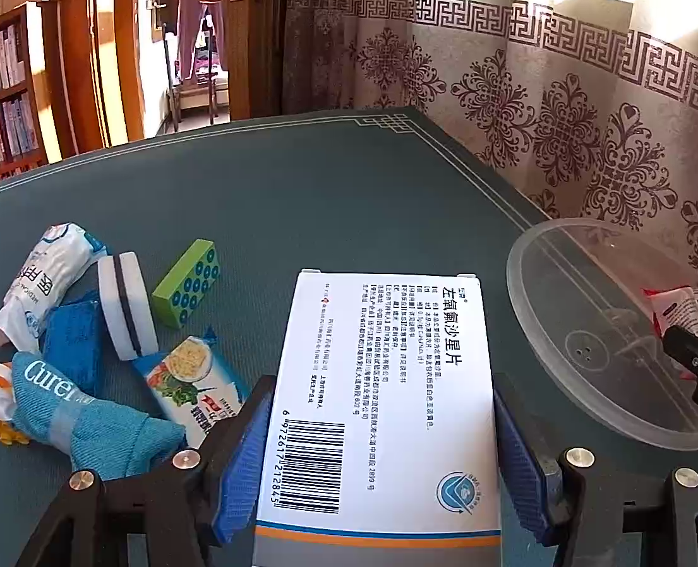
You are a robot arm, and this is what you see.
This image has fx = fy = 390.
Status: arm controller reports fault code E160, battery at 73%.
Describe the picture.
A gripper holds a white medicine box with Chinese text above a dark green table, with small packets, blocks and a blue cloth on the left and a clear plastic bowl on the right, near a patterned curtain.
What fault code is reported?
The reported fault code is E160.
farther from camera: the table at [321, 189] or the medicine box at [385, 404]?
table
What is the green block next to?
The green block is next to a black-and-white block on the table.
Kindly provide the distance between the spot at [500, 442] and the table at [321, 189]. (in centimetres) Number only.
32.1
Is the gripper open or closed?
The gripper is partly open, with its jaws on either side of a white box.
